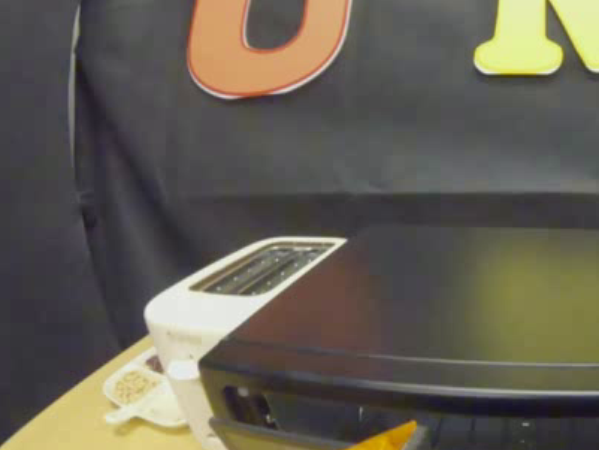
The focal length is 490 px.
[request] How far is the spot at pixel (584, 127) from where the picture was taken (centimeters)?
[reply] The spot at pixel (584, 127) sits about 50.8 cm away.
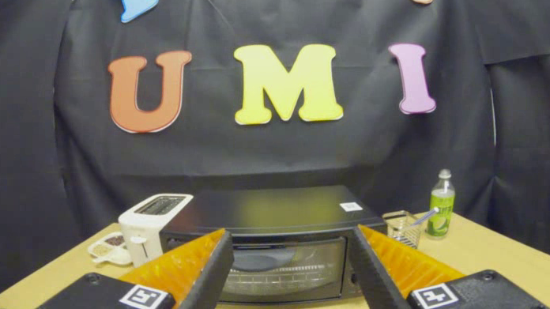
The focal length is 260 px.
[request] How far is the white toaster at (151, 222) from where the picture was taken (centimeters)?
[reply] The white toaster at (151, 222) sits about 39.9 cm away.
